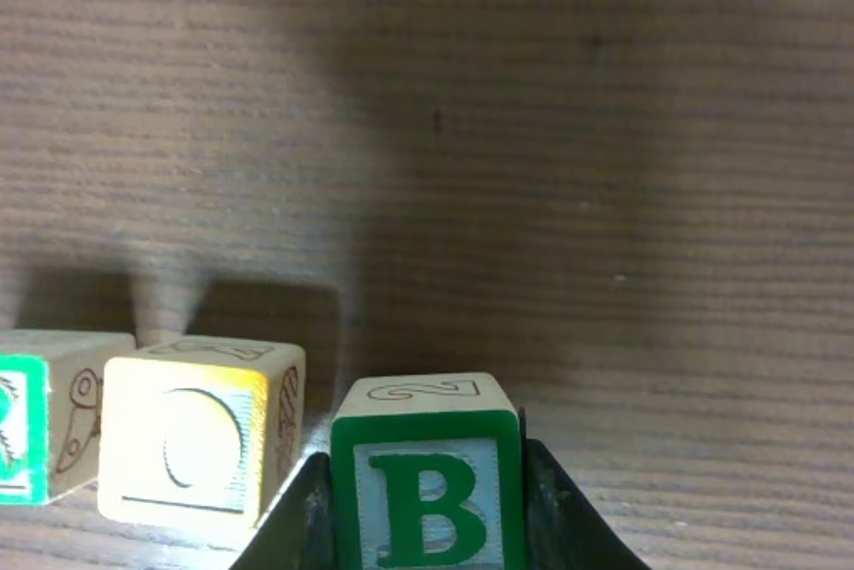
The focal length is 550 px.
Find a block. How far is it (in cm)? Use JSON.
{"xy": [424, 438], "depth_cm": 8.4}
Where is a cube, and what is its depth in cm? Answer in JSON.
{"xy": [204, 394], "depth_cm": 9.4}
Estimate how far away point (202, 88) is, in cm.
12.2
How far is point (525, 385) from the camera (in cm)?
12.3
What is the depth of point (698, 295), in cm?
12.1
